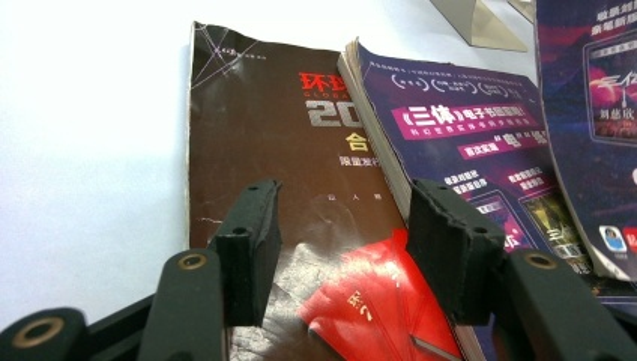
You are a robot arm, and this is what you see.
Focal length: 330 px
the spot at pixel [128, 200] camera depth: 14cm
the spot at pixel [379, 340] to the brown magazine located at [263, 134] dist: 11cm
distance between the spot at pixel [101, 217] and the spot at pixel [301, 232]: 8cm
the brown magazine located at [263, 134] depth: 18cm
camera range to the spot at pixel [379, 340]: 13cm
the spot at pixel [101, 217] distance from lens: 13cm
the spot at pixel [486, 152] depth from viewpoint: 19cm
